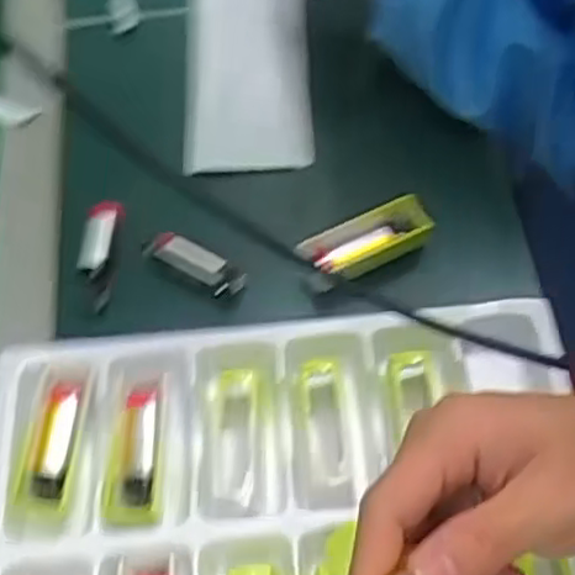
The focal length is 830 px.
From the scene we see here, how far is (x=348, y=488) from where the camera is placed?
0.43 meters

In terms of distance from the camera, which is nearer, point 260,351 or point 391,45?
point 260,351

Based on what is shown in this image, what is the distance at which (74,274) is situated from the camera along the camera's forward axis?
51.7cm

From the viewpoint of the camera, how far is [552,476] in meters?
0.27

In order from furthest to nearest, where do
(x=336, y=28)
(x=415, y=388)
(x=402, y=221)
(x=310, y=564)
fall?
(x=336, y=28)
(x=402, y=221)
(x=415, y=388)
(x=310, y=564)

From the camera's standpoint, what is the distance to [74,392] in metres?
0.47

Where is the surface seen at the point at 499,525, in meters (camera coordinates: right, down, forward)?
(0.068, 0.077, 0.260)

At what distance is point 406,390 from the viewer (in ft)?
1.53

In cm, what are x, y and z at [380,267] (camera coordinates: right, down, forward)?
(5.8, -1.2, 51.7)

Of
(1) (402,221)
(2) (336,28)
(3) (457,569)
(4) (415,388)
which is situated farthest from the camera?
(2) (336,28)

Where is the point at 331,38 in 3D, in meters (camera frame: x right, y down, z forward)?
(0.036, -0.200, 0.686)

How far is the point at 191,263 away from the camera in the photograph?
0.52 metres

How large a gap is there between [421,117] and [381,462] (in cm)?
24.8

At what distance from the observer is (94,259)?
1.707ft

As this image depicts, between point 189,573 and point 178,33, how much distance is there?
1.384 ft

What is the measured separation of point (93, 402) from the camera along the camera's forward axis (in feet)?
1.54

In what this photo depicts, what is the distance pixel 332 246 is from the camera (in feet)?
1.66

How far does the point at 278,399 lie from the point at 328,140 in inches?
8.20

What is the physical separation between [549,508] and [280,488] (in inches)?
7.74

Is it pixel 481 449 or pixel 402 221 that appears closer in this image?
pixel 481 449

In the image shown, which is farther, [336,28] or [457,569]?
[336,28]

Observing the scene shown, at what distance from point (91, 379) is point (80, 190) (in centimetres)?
12.8

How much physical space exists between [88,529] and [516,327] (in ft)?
0.85
